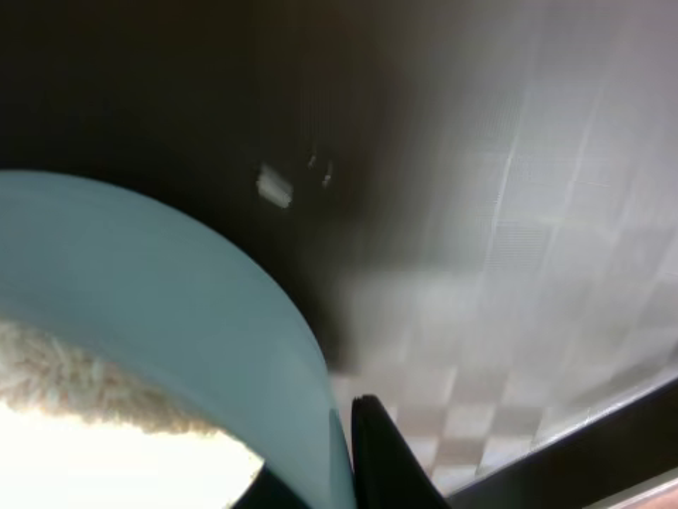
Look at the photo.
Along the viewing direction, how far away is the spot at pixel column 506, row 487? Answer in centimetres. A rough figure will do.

approx. 12 cm

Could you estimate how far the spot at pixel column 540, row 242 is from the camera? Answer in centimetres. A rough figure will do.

approx. 9 cm

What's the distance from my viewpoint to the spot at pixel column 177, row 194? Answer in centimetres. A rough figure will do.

approx. 8 cm

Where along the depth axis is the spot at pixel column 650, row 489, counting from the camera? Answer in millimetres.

approx. 106 mm

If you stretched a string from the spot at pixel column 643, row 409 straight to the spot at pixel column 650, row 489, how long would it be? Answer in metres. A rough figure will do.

approx. 0.02 m

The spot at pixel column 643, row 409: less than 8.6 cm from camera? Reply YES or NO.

NO

